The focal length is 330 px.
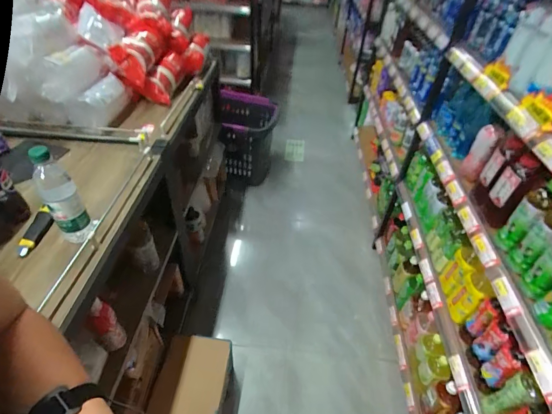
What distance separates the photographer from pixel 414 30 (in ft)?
6.286

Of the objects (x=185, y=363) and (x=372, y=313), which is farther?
(x=372, y=313)

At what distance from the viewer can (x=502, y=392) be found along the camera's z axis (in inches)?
31.32

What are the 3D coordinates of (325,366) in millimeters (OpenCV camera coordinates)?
(212, 682, 1424)

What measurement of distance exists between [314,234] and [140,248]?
1249 millimetres

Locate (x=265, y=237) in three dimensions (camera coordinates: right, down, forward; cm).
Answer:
(-6.2, 18.6, 206.0)

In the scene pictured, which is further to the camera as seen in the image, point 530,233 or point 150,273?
point 150,273

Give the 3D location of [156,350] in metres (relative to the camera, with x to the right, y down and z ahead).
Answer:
(-0.413, 0.496, 1.150)

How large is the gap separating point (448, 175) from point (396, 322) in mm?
679

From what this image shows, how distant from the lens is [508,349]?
31.36 inches

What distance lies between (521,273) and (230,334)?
115.3 cm

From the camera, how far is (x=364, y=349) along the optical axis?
4.846 feet

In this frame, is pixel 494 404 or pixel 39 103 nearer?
pixel 494 404

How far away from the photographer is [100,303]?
0.781m

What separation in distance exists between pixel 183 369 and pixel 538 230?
3.620 ft

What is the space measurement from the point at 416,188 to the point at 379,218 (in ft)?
1.502

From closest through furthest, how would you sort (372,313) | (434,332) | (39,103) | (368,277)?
(39,103), (434,332), (372,313), (368,277)

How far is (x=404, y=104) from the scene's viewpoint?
172.1 centimetres

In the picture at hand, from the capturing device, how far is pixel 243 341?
58.53 inches

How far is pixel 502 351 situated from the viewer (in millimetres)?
810

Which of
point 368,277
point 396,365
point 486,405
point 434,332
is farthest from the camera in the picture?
point 368,277

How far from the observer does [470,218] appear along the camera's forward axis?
96.4cm

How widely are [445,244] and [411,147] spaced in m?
0.559
